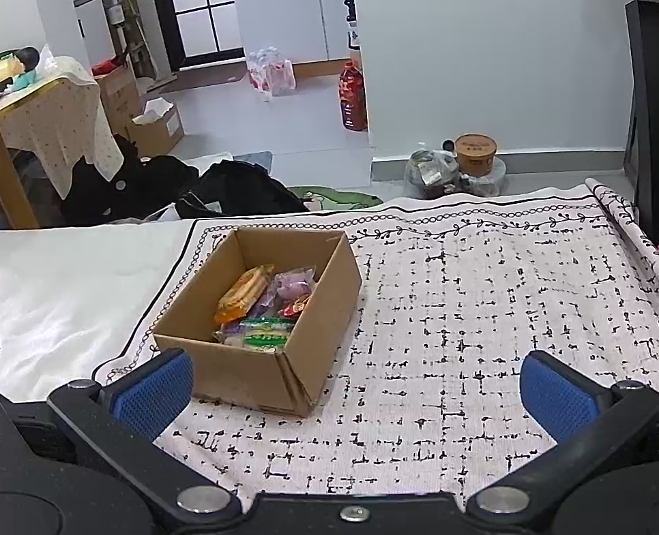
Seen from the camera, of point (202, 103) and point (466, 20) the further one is point (202, 103).
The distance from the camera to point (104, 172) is 133 cm.
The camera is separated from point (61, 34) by 164 cm.
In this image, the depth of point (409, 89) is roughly 159 cm.
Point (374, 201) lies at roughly 167 cm from the camera.
